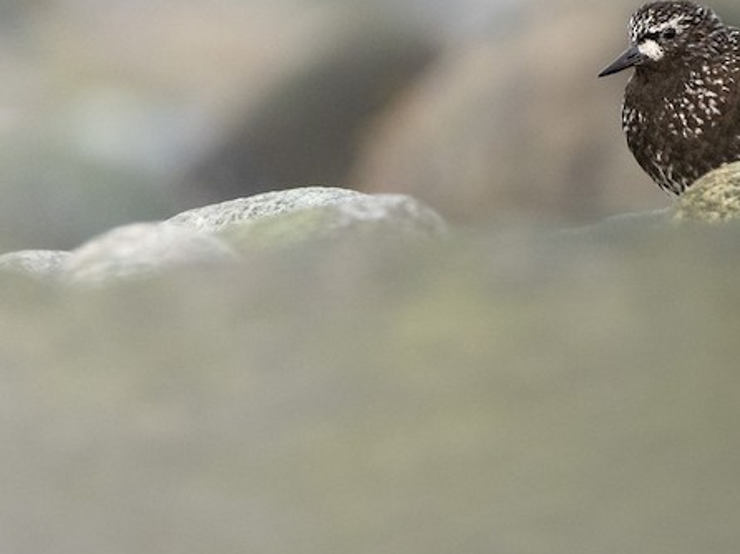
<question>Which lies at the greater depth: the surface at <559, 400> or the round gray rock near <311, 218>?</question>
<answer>The round gray rock near <311, 218> is more distant.</answer>
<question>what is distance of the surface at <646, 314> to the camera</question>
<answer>Approximately 129.1 cm.</answer>
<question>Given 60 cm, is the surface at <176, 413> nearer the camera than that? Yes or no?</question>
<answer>no</answer>
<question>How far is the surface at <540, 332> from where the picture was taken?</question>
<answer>The depth is 128.3 cm.</answer>
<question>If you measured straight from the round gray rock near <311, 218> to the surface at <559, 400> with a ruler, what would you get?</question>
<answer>Just about 26.1 cm.</answer>
